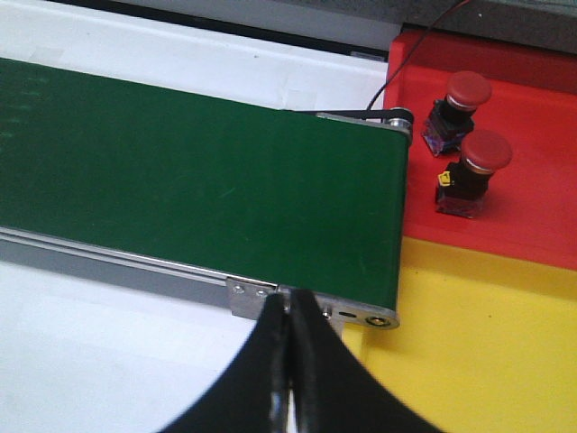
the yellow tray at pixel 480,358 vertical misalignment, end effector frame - 6.0 inches down
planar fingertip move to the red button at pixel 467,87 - 5.8 inches right / 1.3 inches up
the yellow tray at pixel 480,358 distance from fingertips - 10.7 inches
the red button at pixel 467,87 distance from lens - 14.8 inches
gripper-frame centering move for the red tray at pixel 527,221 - 8.3 inches right / 3.2 inches down
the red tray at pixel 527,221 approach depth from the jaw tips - 10.7 inches
